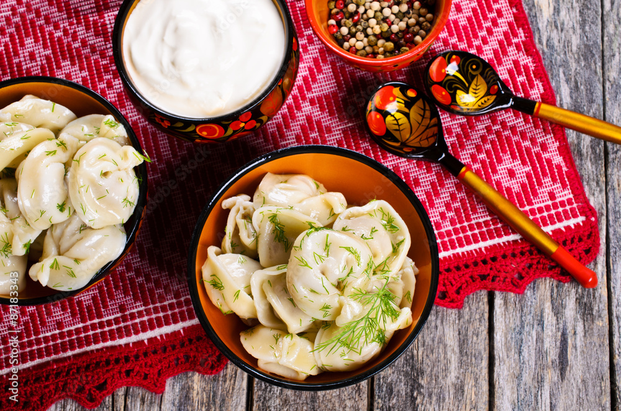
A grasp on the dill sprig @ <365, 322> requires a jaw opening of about 1.3 inches.
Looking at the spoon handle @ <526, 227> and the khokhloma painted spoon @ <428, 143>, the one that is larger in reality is the khokhloma painted spoon.
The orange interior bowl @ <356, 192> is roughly 5.5 inches across.
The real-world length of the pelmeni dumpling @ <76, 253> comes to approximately 2.2 inches.
